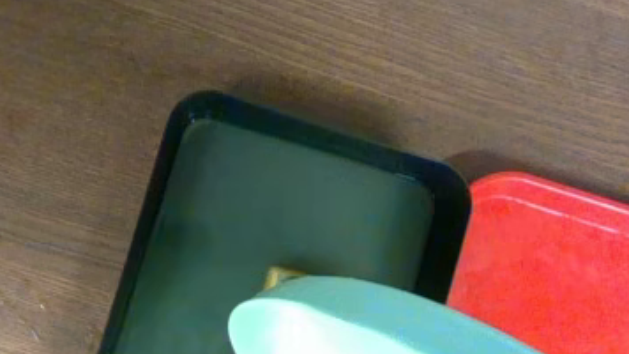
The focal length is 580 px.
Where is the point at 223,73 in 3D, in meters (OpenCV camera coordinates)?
(-0.061, -0.069, 0.379)

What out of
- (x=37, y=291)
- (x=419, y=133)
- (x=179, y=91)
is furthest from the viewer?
(x=419, y=133)

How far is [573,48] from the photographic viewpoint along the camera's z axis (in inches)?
17.21

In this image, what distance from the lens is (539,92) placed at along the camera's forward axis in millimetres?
427

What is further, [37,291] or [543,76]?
[543,76]

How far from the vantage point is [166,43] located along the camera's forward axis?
373 mm

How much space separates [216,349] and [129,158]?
134mm

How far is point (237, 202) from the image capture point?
14.46 inches

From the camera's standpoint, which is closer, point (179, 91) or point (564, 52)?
point (179, 91)

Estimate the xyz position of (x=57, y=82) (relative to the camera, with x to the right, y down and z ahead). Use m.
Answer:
(-0.167, -0.062, 0.354)

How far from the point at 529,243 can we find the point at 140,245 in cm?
25.7

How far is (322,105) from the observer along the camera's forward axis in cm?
39.2

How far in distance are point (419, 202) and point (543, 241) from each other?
8.9 cm

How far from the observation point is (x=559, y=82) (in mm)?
432

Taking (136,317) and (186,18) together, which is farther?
(186,18)

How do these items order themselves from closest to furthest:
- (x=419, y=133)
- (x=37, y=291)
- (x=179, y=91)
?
1. (x=37, y=291)
2. (x=179, y=91)
3. (x=419, y=133)

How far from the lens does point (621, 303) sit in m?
0.418

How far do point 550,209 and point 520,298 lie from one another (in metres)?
0.063

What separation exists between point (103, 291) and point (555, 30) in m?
0.358

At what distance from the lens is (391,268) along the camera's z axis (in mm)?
384

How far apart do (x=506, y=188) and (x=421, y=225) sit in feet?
0.202

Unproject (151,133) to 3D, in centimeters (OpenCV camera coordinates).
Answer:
(-10.7, -2.8, 36.4)

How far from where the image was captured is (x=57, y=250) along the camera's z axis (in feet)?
1.123
